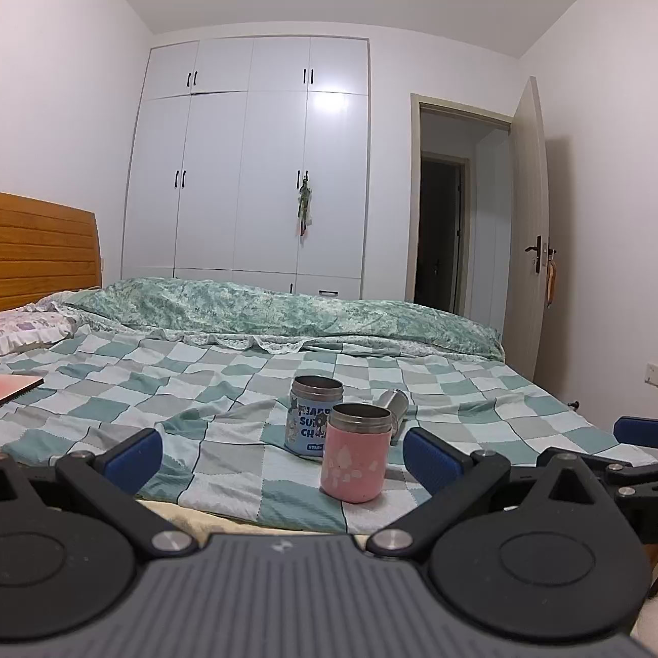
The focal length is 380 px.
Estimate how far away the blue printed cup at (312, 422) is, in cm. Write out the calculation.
Real span ≈ 12.8 cm
Opposite edges: (308, 457), (318, 375)
Span in the image = √((318 − 308)² + (457 − 375)²) = 83 px
Depth = focal length × real span / span in the image = 380 × 12.8 / 83 = 58.6 cm
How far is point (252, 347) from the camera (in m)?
1.256
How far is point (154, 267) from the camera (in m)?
2.559
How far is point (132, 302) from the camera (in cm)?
143.4
